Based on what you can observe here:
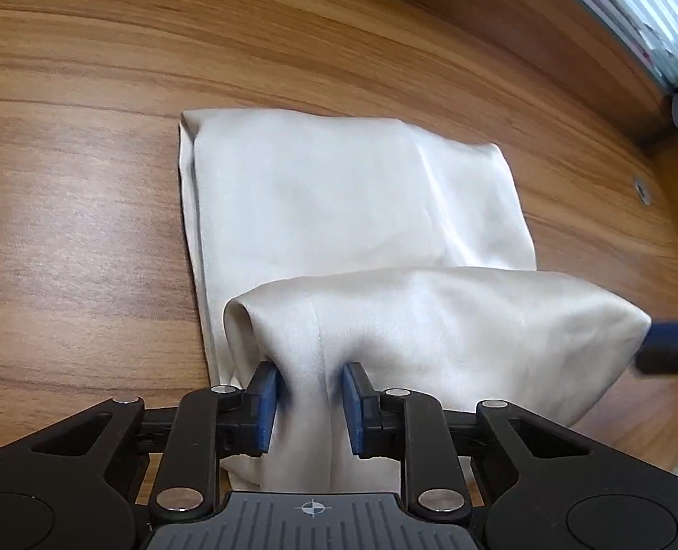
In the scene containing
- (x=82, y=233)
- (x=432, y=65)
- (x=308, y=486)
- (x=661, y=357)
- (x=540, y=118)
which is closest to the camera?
(x=308, y=486)

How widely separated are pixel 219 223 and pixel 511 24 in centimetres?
46.5

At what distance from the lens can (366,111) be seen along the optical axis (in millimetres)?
326

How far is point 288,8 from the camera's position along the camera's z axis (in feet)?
1.073

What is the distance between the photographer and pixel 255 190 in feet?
0.721

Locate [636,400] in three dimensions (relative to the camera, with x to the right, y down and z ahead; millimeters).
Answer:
(339, 145, 412)

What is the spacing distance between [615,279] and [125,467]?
0.549 m

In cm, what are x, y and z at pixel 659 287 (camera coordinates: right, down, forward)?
(49.1, 2.4, 55.4)

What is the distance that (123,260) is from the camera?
0.197 meters

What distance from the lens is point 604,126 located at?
642mm

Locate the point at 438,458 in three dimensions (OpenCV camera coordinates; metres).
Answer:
(0.017, 0.031, 0.070)

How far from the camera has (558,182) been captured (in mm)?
465

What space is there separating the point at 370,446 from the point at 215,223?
0.145 metres

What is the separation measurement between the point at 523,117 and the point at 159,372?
47.8 centimetres

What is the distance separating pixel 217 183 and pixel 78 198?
0.072 meters

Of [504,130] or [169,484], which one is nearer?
[169,484]

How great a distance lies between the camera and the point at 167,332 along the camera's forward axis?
19.7 cm

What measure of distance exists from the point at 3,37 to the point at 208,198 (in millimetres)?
182

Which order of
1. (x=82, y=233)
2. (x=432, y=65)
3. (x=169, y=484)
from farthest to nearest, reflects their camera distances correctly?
(x=432, y=65)
(x=82, y=233)
(x=169, y=484)

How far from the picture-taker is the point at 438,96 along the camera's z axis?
0.391 m

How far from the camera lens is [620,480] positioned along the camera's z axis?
5.6 centimetres

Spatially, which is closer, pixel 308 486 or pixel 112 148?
pixel 308 486

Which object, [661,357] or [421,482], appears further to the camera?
[661,357]
